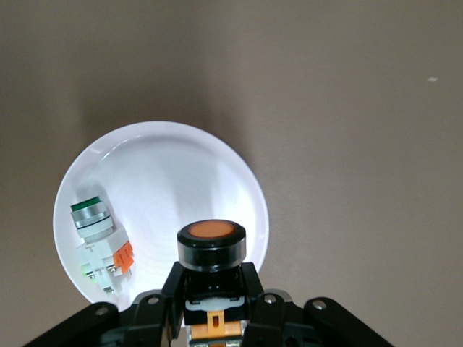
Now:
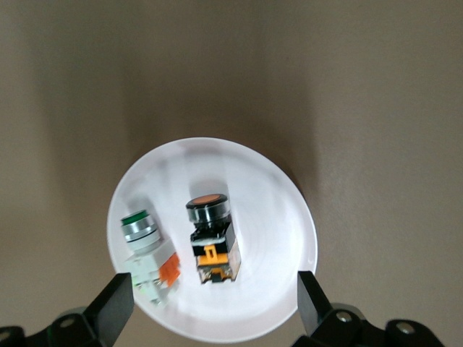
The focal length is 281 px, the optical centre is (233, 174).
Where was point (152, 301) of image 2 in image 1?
[104, 290]
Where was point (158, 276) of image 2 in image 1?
[113, 262]
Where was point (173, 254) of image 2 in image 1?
[127, 242]
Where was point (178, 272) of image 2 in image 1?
[131, 261]
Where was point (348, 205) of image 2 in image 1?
[292, 186]
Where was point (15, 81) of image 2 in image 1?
out of view
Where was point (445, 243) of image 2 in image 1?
[369, 216]
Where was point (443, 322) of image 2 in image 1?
[368, 283]
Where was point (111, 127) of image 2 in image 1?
[58, 112]
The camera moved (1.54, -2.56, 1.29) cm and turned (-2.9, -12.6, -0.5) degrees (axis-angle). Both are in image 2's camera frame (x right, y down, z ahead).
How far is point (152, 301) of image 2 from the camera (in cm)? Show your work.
Same point in image 1: (104, 290)
Lens distortion: small
Corrected for the turn = (104, 290) rotated by (2.9, 12.6, 0.5) degrees = (174, 265)
Parallax in y = 265 - 301 = -36 px
Pixels from centre = 265 - 174 = 91 px
Depth = (focal length * move down - pixels from centre * move ahead) / parallax = (281 * (-2.56) - 91 * 1.29) / (-36) = (-719.36 - 117.39) / (-36) = -836.75 / (-36) = 23.2 cm
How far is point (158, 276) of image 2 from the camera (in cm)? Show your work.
Same point in image 1: (113, 262)
Lens distortion: small
Corrected for the turn = (113, 262) rotated by (2.9, 12.6, 0.5) degrees = (181, 241)
Parallax in y = 241 - 276 = -35 px
Pixels from centre = 241 - 174 = 67 px
Depth = (focal length * move down - pixels from centre * move ahead) / parallax = (281 * (-2.56) - 67 * 1.29) / (-35) = (-719.36 - 86.43) / (-35) = -805.79 / (-35) = 23.0 cm
